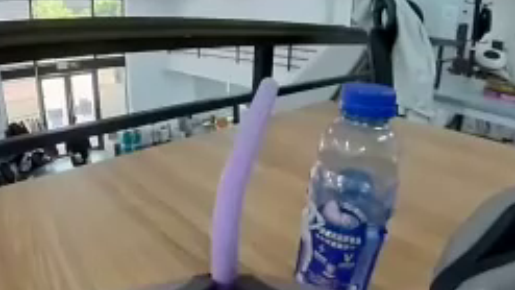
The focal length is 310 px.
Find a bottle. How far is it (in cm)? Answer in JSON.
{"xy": [353, 180], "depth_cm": 21.2}
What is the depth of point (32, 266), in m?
0.321
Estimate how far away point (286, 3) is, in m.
6.525
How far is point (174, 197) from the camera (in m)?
0.493
